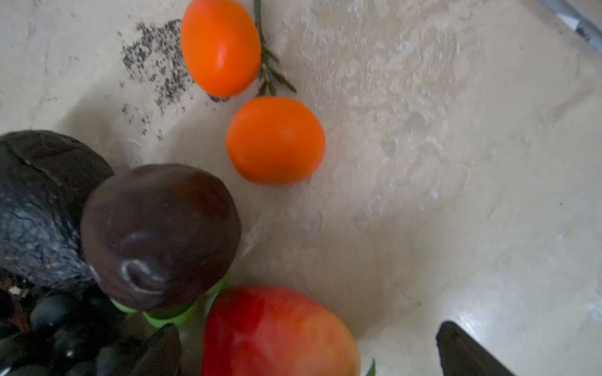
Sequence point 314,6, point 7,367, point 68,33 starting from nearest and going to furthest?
1. point 7,367
2. point 314,6
3. point 68,33

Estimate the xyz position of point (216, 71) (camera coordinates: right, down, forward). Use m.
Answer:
(-0.039, -0.050, 0.123)

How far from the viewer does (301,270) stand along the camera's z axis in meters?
0.138

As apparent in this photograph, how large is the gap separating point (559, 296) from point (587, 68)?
0.323ft

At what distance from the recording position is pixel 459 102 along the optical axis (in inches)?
5.15

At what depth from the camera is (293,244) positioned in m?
0.140

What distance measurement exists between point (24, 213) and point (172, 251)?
0.071 meters

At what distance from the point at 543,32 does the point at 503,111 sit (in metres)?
0.040

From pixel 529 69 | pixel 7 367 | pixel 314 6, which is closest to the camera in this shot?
pixel 7 367

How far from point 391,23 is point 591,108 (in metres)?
0.099

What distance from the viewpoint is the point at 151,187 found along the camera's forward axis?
0.334 ft

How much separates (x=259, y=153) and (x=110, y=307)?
0.120m

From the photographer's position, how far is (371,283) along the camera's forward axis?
13.1 cm

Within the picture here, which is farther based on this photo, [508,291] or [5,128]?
[5,128]

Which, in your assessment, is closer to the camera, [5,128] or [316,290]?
[316,290]

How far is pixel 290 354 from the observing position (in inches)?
3.69

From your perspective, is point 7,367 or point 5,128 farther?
point 5,128

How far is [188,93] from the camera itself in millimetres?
161

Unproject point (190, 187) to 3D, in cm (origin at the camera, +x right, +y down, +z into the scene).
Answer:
(-4.4, 0.0, 10.7)

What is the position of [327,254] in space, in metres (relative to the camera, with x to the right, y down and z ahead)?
(0.014, 0.032, 0.137)

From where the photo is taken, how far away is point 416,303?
12.7 centimetres

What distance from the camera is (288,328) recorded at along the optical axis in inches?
3.88

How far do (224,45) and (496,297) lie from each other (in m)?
0.161
